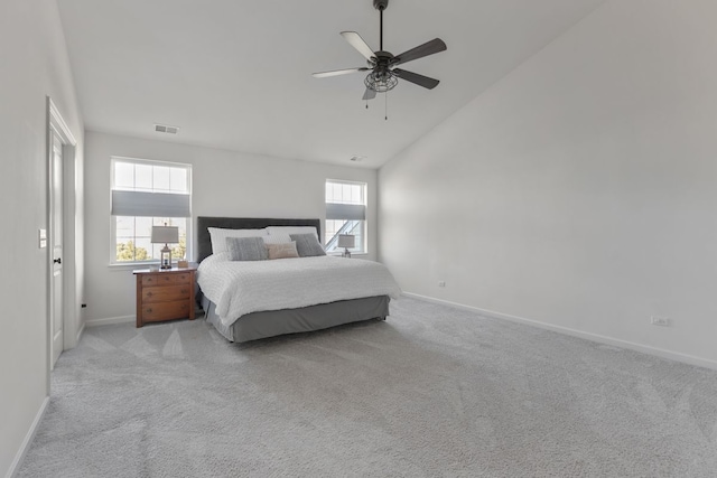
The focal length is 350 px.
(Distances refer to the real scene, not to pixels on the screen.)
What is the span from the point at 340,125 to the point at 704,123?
3934mm

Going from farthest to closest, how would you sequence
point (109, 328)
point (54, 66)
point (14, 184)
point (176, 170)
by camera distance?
1. point (176, 170)
2. point (109, 328)
3. point (54, 66)
4. point (14, 184)

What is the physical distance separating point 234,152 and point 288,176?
927 millimetres

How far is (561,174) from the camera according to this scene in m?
4.06

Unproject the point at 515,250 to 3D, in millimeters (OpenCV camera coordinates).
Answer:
(2064, 147, 4527)

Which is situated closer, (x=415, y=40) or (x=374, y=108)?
(x=415, y=40)

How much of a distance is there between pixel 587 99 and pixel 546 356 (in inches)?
111

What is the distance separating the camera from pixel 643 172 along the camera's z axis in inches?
135

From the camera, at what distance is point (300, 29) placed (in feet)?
10.8

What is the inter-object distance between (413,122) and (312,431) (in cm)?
451

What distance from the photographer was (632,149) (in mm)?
3498

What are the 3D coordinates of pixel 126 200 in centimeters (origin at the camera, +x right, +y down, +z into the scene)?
(-303, -50, 450)

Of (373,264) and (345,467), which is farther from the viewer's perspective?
(373,264)

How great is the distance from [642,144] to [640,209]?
645mm

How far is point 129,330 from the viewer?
4031mm

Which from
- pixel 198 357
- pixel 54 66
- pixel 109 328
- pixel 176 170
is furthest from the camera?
pixel 176 170

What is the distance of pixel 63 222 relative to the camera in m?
3.34

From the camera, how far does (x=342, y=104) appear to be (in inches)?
179

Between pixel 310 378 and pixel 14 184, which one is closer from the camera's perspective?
pixel 14 184

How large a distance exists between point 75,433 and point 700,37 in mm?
5653

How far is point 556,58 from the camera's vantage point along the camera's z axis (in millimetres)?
4012

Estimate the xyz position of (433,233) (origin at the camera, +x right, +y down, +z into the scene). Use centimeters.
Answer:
(122, -9, 564)

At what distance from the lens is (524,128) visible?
439 centimetres
